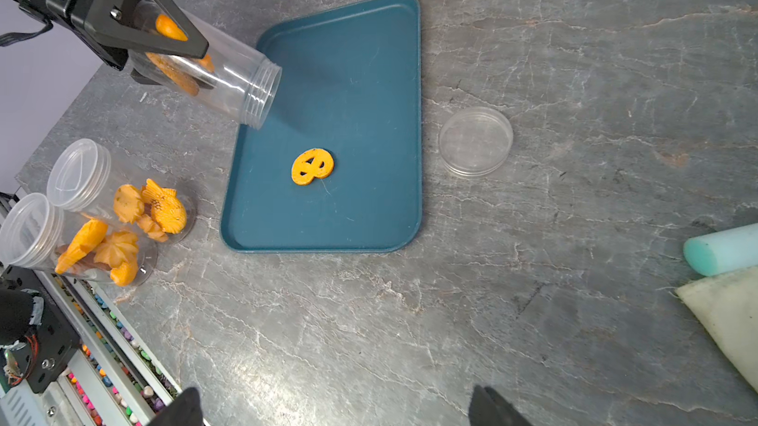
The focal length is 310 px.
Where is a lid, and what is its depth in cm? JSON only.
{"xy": [476, 138], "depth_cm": 30.5}
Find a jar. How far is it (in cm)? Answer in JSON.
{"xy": [38, 230], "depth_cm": 27.4}
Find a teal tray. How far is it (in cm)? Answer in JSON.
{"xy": [346, 107], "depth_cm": 36.2}
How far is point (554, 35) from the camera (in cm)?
31.5
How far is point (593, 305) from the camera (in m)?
0.236
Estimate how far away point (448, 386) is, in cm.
24.7
